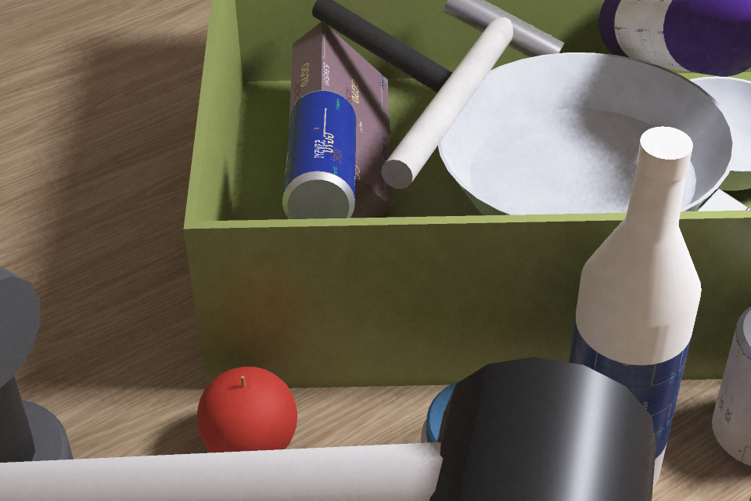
The distance from the hammer located at 464,81 to the spot at 551,65 is 117 millimetres.
The direct distance between the can located at 321,158 and the pan located at 560,126 works out to 276 millimetres.
The camera depth at the can located at 321,158 is 976 millimetres.
The pan located at 560,126 lies at roughly 1161 millimetres from the camera.
Looking through the camera, the bottle located at 643,288 is about 816 millimetres away.
